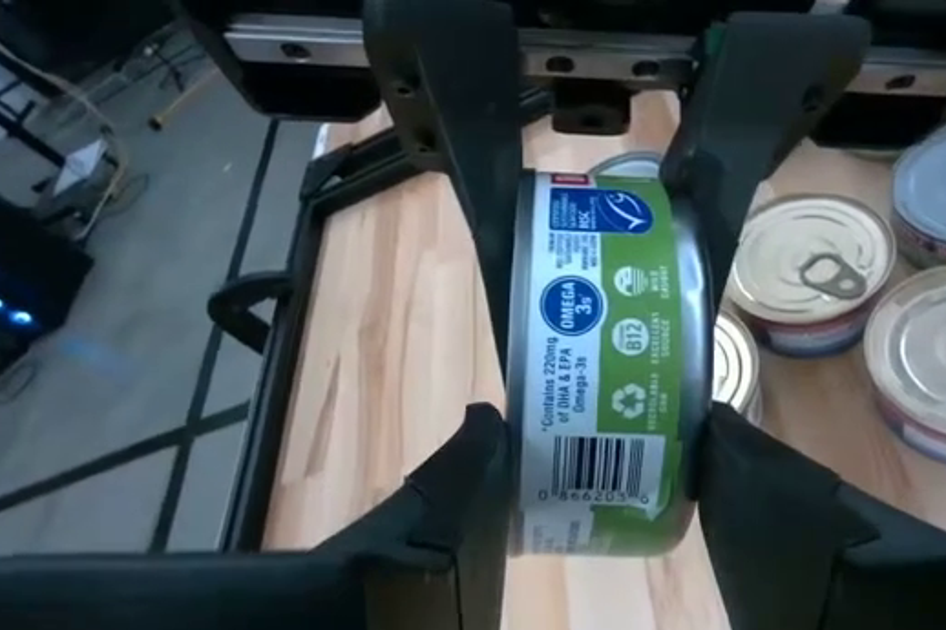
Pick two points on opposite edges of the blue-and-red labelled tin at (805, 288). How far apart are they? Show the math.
True span ~ 9.0 cm
Edges: (786, 355), (833, 195)
Span in the image = sqrt((833 - 786)**2 + (355 - 195)**2) = 167 px
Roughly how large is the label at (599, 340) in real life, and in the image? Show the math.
True span ~ 7.1 cm
Edges: (599, 178), (599, 552)
Span in the image = 552 - 178 = 374 px
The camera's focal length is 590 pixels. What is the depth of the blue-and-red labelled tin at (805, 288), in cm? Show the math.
Distance from the camera = focal length * true span / span in the image = 590 * 9.0 / 167 = 31.8 cm
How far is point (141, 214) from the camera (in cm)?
329.1
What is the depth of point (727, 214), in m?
0.12
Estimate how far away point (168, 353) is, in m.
2.35
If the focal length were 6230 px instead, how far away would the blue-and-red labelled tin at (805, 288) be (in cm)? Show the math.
Distance from the camera = focal length * true span / span in the image = 6230 * 9.0 / 167 = 335.7 cm
